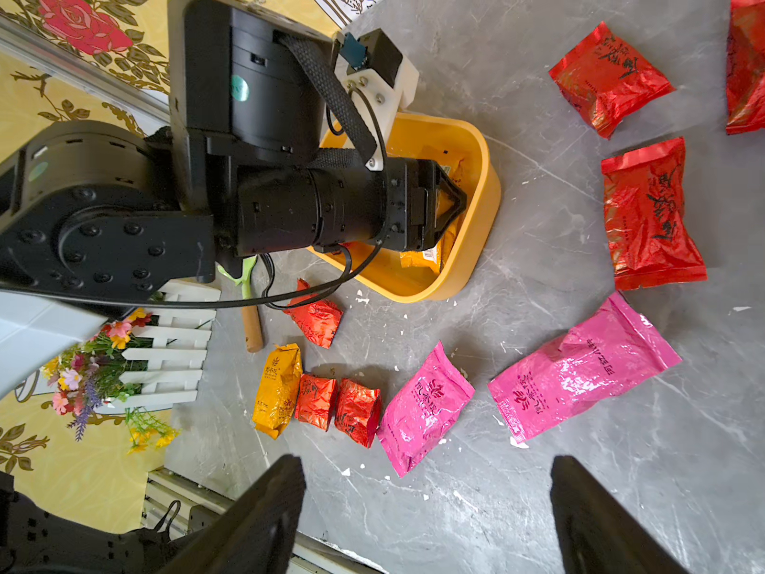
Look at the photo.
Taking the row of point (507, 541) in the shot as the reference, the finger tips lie above it.
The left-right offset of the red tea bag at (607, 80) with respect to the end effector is 0.147 metres right.
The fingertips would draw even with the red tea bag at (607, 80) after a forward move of 0.241 metres.
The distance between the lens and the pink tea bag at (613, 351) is 0.220 metres.
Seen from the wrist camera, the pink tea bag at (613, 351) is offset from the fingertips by 0.129 metres right.
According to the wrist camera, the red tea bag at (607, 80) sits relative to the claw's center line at 0.112 metres up.
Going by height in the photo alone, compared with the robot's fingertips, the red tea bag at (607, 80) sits higher.
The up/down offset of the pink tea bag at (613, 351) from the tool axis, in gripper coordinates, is 0.046 metres down.
